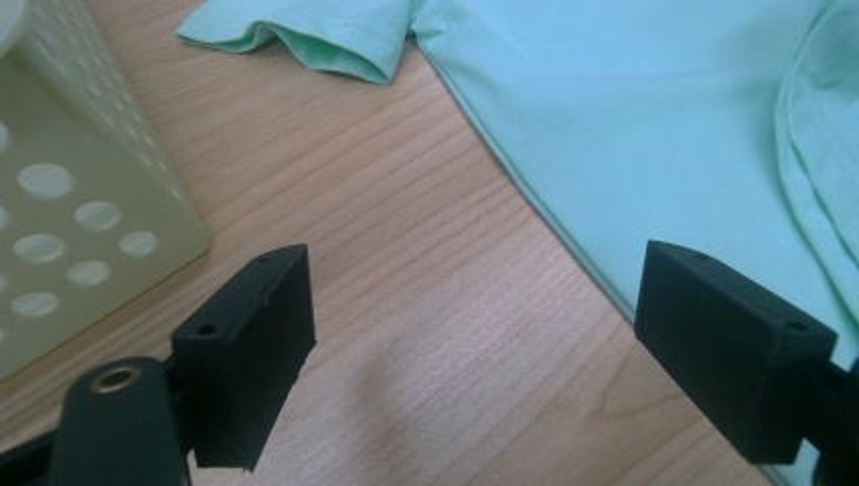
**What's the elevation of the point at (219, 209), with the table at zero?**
0.0 cm

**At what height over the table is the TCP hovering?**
2.1 cm

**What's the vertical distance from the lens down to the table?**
12.4 cm

